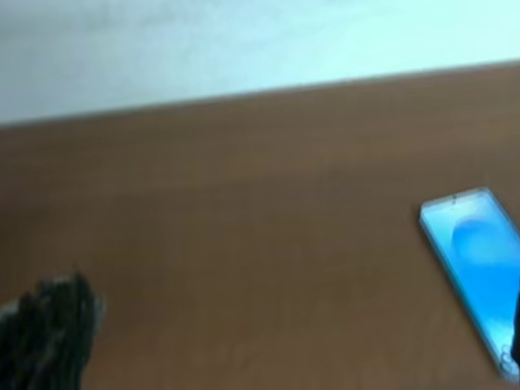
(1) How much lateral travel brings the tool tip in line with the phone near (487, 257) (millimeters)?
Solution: 148mm to the right, more or less.
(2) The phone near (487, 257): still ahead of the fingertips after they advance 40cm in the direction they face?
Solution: no
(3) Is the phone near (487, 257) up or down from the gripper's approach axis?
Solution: Move down.
